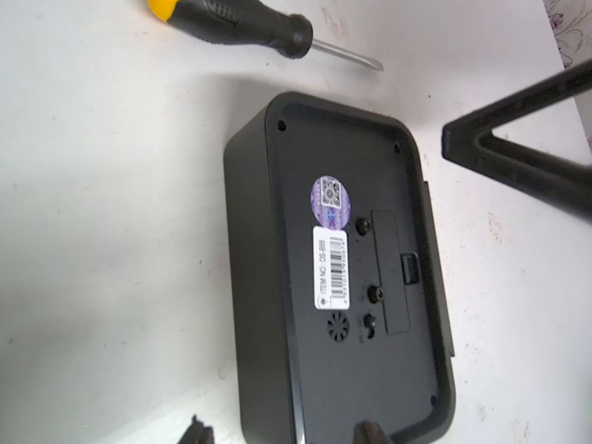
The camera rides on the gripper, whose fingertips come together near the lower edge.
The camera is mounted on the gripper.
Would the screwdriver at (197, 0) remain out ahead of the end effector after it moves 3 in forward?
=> yes
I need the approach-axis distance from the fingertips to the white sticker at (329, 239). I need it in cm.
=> 8.1 cm
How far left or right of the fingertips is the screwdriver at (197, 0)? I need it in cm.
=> left 3.8 cm
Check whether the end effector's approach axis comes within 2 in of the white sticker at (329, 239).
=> yes
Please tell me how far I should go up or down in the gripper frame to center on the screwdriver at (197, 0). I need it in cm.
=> up 9.3 cm
